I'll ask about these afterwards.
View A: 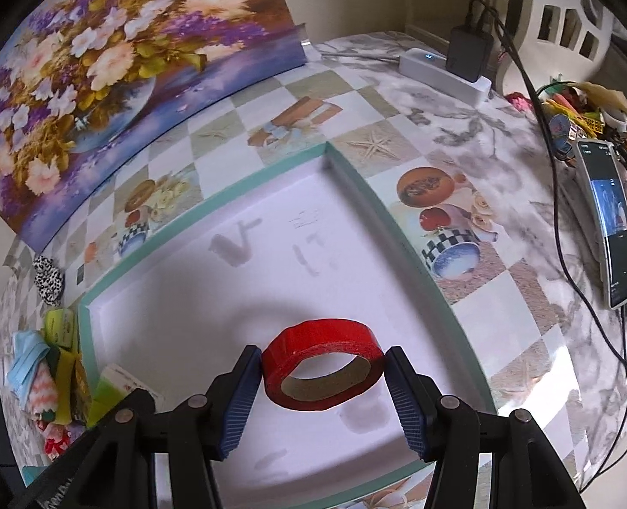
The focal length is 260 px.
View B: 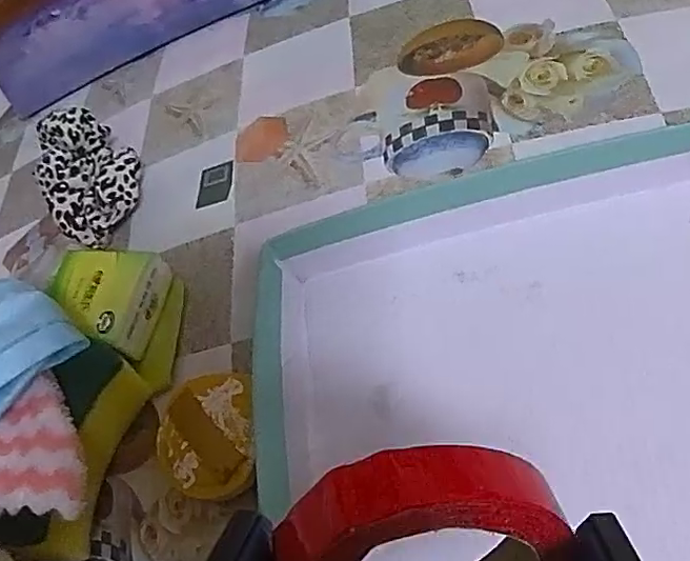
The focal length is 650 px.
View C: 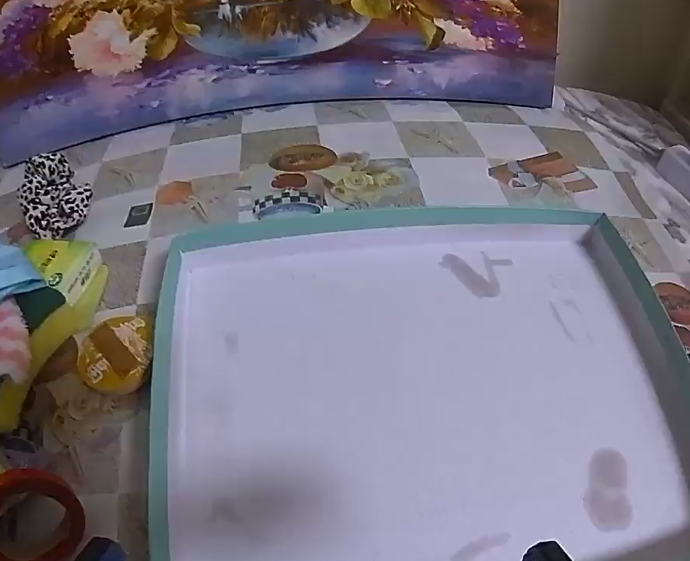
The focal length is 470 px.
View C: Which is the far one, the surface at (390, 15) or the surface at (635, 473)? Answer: The surface at (390, 15)
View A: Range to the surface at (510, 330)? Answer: About 0.147 m
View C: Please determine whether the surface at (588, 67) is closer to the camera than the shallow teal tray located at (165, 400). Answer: No
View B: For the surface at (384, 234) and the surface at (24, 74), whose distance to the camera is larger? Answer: The surface at (24, 74)
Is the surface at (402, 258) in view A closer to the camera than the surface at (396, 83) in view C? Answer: Yes
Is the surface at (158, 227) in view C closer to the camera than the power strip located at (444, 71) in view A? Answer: No
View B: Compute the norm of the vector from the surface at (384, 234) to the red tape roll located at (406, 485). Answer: About 0.159 m
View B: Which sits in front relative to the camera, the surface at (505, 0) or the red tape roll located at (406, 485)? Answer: The red tape roll located at (406, 485)
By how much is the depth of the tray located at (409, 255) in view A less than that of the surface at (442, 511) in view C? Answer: 0.032 m
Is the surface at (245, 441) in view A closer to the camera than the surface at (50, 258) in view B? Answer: Yes
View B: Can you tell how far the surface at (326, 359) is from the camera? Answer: About 0.250 m
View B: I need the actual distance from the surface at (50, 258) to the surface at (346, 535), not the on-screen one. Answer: About 0.320 m
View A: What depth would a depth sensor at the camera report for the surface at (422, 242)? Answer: About 0.186 m
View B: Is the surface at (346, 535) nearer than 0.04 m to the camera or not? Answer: No
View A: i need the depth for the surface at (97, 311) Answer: About 0.210 m
